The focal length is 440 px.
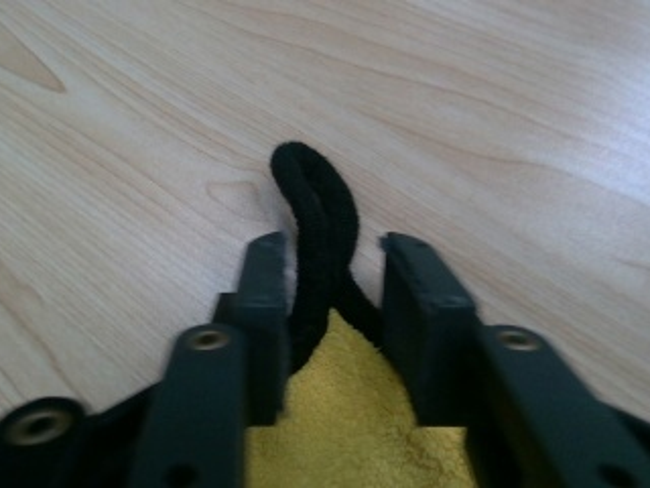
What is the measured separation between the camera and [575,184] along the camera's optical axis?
13.5 cm

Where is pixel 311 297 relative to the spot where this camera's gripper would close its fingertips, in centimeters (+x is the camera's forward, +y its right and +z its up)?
(-2.1, -0.5, -0.5)

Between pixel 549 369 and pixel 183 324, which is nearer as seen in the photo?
pixel 549 369

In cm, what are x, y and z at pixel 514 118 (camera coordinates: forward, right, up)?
(14.6, 6.1, 4.0)

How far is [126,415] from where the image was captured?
6.1cm

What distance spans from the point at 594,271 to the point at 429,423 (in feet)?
0.246

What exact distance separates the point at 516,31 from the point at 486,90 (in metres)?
0.034

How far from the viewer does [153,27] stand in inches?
6.19

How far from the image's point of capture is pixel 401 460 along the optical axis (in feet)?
0.327

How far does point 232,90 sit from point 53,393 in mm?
103

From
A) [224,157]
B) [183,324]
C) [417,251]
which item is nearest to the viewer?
[417,251]

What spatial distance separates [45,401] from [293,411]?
5.7cm

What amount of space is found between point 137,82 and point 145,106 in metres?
0.012

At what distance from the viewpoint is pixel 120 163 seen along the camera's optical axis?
0.131 metres

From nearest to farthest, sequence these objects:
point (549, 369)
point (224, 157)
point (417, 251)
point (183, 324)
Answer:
point (549, 369) < point (417, 251) < point (183, 324) < point (224, 157)

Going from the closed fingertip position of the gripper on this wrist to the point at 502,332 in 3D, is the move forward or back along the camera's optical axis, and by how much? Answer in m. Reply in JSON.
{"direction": "back", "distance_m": 0.041}

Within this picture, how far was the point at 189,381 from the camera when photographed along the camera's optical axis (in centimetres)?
5.9

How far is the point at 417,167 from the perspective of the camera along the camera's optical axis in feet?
0.443

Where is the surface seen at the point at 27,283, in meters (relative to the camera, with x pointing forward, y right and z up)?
(0.112, -0.079, -0.011)

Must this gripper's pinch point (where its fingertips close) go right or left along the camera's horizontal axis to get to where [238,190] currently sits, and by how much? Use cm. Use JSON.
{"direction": "left", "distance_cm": 2.8}

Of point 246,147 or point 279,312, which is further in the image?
point 246,147

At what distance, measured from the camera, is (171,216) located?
12.4 centimetres

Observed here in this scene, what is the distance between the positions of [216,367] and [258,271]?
2.4cm

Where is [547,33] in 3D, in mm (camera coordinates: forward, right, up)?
(164, 81, 77)

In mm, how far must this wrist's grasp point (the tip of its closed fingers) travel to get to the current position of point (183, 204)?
48

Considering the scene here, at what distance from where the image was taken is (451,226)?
0.416ft
